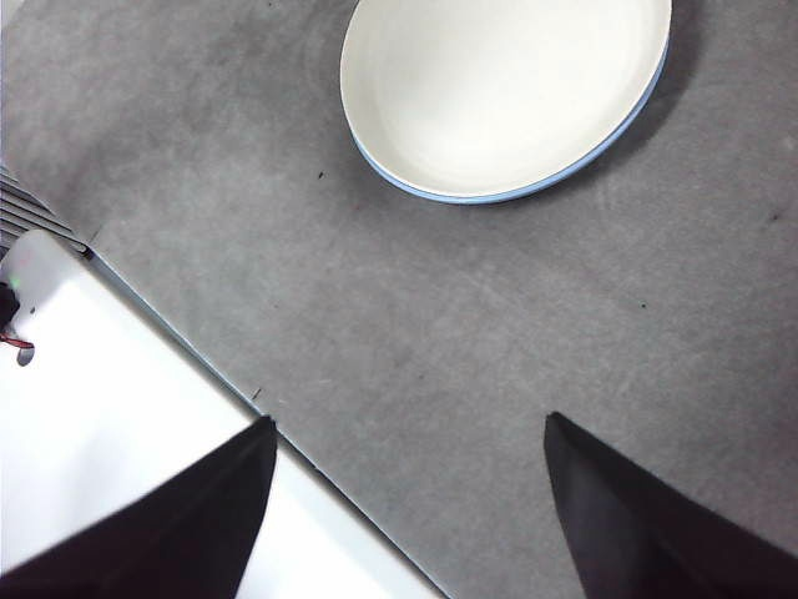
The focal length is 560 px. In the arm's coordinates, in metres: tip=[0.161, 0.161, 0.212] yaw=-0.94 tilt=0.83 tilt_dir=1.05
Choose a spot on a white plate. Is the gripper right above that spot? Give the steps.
White plate: pixel (478, 100)
Spot straight below the gripper: (560, 483)
Gap right in the image ≈ -0.029 m
Gap up in the image ≈ 0.234 m
Image right, in the arm's axes = (cos(yaw), sin(yaw)) = (cos(-0.94), sin(-0.94)) = (0.590, -0.808)
Image up, in the arm's axes = (-sin(yaw), cos(yaw)) = (0.808, 0.590)
Move = gap right · image right + gap up · image up = -0.029 · (0.590, -0.808) + 0.234 · (0.808, 0.590) = (0.172, 0.161) m
Target = tip + move = (0.161, 0.161) + (0.172, 0.161) = (0.333, 0.322) m
Distance to move = √(0.172² + 0.161²) = 0.236 m
Lined up (within 0.02 m)? 0.236 ≥ 0.02, so no
